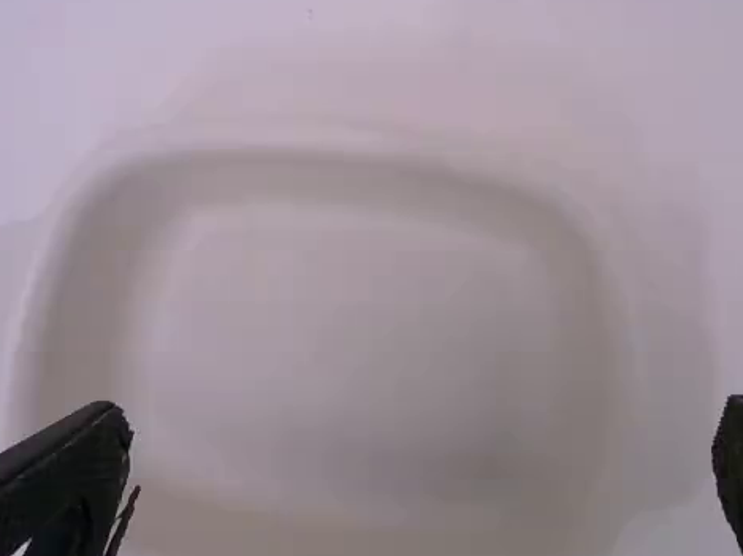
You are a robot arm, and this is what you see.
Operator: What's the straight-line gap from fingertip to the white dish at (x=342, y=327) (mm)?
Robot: 134 millimeters
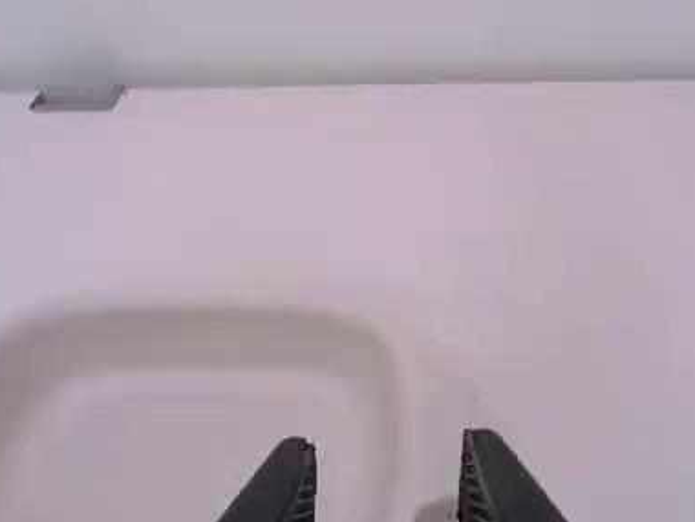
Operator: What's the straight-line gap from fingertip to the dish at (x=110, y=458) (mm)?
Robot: 246 millimeters
